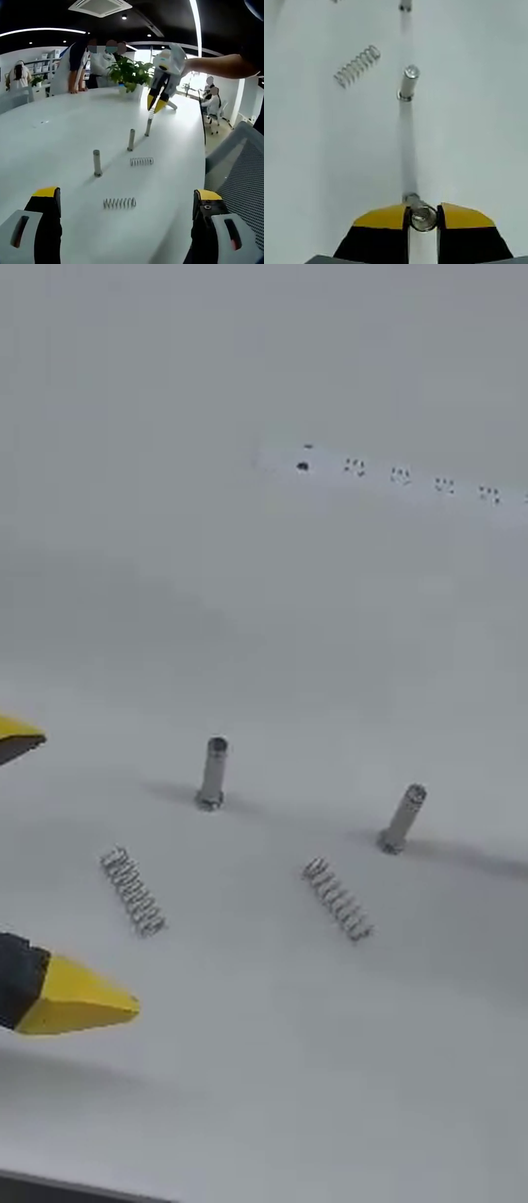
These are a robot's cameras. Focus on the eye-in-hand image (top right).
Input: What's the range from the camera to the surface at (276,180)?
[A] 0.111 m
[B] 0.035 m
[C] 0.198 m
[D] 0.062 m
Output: C
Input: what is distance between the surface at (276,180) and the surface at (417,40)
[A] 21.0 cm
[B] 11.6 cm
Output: A
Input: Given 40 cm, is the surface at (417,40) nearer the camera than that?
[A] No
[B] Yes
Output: B
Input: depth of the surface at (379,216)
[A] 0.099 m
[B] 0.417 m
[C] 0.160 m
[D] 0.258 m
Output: A
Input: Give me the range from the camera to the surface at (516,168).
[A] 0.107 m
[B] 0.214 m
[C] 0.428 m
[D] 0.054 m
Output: B
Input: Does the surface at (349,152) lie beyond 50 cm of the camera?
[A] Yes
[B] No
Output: B
